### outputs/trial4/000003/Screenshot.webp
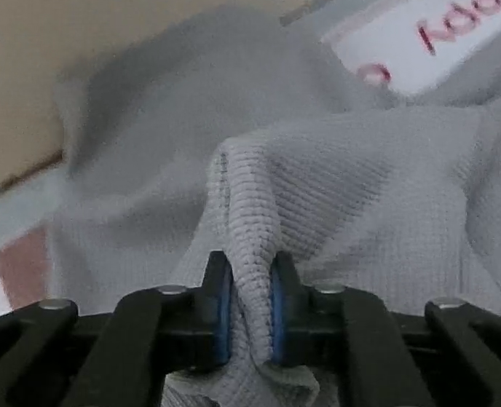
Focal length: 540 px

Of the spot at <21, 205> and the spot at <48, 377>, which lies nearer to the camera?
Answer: spot at <48, 377>
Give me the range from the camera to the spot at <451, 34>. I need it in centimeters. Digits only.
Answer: 29.9
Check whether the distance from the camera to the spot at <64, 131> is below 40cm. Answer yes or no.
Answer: yes
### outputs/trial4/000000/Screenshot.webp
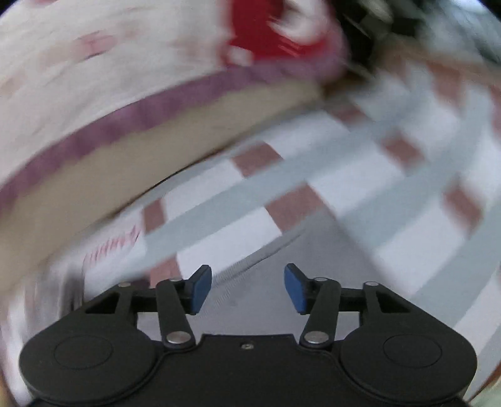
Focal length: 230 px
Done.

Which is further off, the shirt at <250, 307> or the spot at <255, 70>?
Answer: spot at <255, 70>
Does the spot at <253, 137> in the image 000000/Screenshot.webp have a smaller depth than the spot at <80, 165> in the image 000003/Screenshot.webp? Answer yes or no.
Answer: no
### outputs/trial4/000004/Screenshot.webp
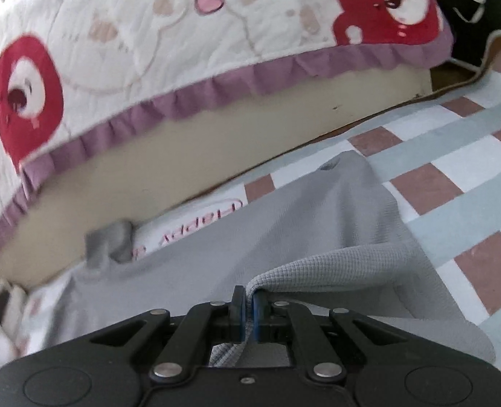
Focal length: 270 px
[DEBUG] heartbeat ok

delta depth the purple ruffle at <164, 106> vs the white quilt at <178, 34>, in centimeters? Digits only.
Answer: 5.7
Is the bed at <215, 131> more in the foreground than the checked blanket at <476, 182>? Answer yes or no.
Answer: no
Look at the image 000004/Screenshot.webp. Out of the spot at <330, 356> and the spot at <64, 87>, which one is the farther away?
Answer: spot at <64, 87>
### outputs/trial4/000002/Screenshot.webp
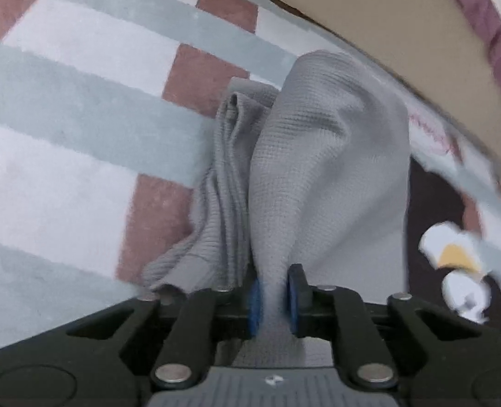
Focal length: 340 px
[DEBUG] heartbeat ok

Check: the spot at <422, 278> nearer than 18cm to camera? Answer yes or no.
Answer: no
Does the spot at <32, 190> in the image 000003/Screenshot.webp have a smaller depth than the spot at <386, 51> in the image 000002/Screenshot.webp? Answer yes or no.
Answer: yes
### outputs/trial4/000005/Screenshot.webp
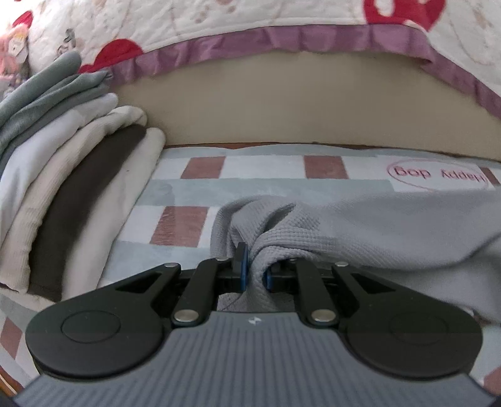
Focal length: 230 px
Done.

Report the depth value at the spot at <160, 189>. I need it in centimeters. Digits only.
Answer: 37.4
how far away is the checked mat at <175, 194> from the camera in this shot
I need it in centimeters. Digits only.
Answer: 36.2
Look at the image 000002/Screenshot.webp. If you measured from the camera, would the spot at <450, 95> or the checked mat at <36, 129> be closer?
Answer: checked mat at <36, 129>
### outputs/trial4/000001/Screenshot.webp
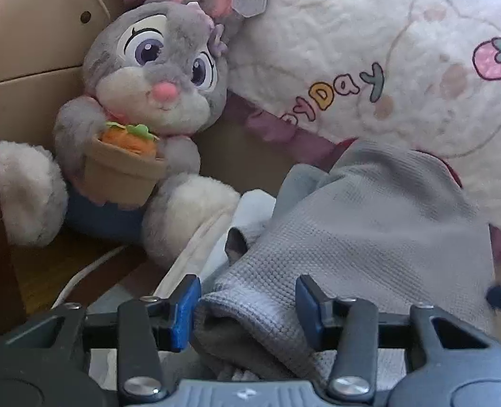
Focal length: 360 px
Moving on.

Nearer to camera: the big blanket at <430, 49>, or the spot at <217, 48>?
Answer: big blanket at <430, 49>
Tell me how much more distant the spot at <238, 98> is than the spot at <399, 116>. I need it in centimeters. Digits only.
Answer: 11.0
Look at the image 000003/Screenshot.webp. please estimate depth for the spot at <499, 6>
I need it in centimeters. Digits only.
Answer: 30.7
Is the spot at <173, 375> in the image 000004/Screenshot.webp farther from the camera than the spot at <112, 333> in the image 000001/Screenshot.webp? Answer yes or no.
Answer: no
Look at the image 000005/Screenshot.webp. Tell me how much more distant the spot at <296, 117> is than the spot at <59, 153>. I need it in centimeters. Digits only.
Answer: 20.0
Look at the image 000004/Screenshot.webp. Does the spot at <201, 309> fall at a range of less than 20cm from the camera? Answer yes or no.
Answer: yes
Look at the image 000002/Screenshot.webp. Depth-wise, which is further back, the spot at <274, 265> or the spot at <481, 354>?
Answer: spot at <274, 265>
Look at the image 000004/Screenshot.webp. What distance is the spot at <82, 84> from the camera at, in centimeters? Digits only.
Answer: 32.6
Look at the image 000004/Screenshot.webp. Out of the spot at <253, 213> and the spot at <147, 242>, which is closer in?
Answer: spot at <253, 213>
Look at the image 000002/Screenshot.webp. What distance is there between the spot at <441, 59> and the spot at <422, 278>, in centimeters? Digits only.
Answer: 35.5
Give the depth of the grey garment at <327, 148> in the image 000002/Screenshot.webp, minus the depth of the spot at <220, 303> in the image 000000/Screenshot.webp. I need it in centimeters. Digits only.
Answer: -6.8
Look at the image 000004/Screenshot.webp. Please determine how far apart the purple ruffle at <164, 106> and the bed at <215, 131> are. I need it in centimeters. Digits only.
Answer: 8.9
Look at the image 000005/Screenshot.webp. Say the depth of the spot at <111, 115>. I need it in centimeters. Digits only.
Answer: 31.1
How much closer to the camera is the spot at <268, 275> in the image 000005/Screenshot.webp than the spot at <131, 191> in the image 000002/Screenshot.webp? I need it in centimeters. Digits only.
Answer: 9.4
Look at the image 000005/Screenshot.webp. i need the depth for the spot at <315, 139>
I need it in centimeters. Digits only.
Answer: 42.7
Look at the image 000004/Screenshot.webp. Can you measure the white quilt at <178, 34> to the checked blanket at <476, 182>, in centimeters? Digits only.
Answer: 41.6
